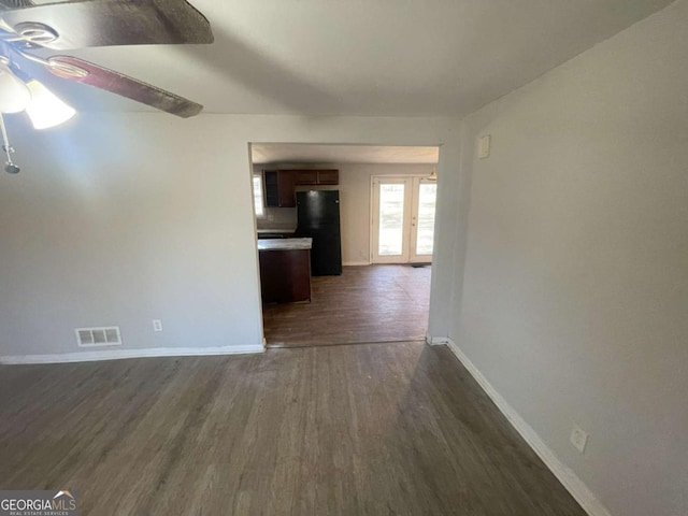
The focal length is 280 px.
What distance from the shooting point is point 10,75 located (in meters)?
0.94

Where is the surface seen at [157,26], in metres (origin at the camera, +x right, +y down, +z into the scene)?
(-0.49, -0.60, 0.72)

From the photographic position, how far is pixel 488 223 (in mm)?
2096

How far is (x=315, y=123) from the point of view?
7.57 feet

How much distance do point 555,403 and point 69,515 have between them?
251 centimetres

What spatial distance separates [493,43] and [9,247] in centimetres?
365

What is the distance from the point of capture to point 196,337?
8.57 feet

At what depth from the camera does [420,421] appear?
1.86 metres

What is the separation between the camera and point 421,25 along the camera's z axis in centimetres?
108

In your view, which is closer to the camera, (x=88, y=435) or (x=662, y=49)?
(x=662, y=49)

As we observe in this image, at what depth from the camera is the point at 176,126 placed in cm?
220

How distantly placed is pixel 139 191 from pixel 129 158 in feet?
0.86

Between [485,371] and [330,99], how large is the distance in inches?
92.2

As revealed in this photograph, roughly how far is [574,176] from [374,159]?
3.89m

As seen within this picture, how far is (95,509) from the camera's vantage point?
1.32 metres

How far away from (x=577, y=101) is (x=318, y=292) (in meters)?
3.69

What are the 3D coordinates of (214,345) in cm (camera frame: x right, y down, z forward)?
(-124, 84, 265)

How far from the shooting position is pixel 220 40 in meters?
1.18

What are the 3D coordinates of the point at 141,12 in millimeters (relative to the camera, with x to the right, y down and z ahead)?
(-492, -596, 671)

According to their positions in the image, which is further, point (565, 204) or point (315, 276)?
point (315, 276)

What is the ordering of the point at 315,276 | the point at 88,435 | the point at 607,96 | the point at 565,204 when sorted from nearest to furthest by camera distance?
the point at 607,96 → the point at 565,204 → the point at 88,435 → the point at 315,276

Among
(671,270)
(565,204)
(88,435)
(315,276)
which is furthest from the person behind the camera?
(315,276)

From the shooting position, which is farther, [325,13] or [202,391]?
[202,391]
